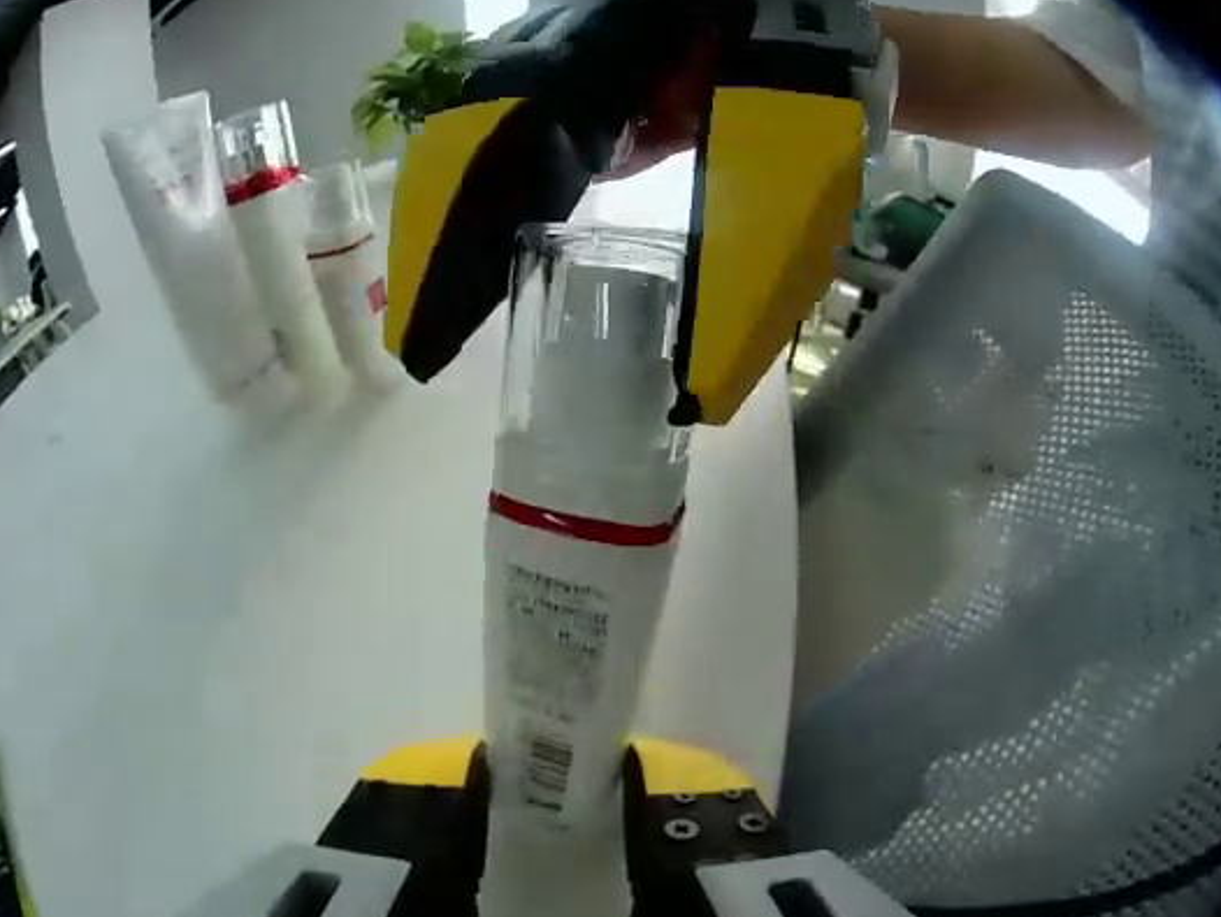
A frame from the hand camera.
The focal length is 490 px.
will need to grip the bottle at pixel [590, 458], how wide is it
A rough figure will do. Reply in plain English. Probably around 3cm.
